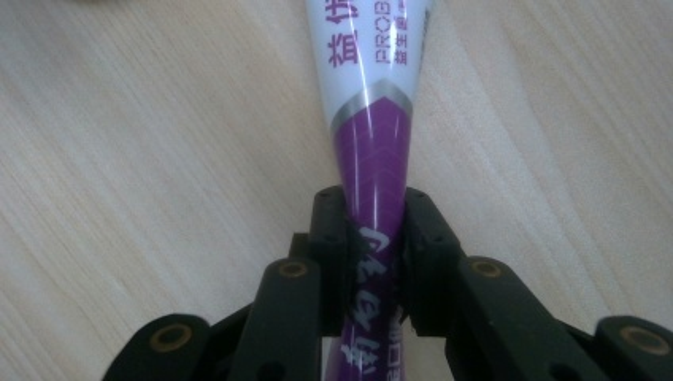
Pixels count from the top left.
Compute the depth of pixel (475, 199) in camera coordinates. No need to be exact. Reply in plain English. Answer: 12 cm or so.
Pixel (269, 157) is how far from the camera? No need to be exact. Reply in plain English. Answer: I'd estimate 12 cm.
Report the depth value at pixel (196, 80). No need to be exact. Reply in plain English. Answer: It's roughly 12 cm from the lens.
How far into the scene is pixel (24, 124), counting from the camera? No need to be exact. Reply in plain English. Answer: Pixel (24, 124) sits about 12 cm away.
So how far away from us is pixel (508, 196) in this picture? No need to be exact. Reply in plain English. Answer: Its depth is about 12 cm.
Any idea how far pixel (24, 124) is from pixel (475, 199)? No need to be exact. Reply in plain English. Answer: My estimate is 16 cm.
